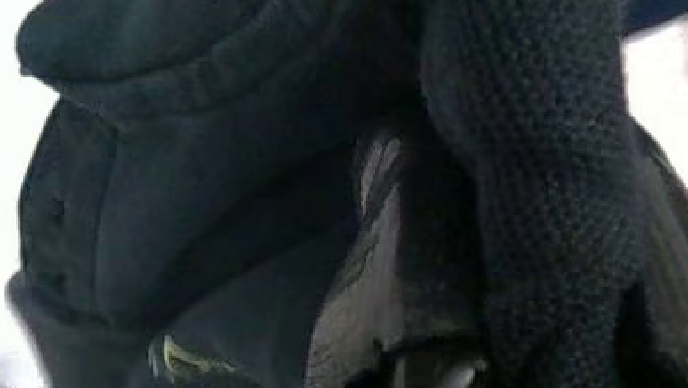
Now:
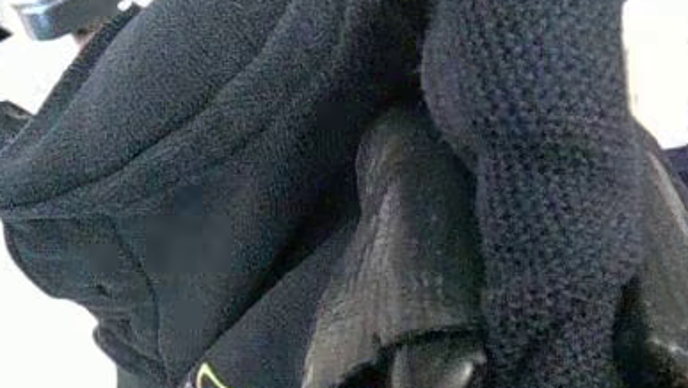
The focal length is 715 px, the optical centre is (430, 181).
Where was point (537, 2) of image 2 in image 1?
moved
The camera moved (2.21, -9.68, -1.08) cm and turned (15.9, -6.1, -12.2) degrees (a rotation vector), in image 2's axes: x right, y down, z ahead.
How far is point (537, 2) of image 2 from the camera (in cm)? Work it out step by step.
In image 1: it moved, so can't triangulate
Depth ≈ 5.6 cm
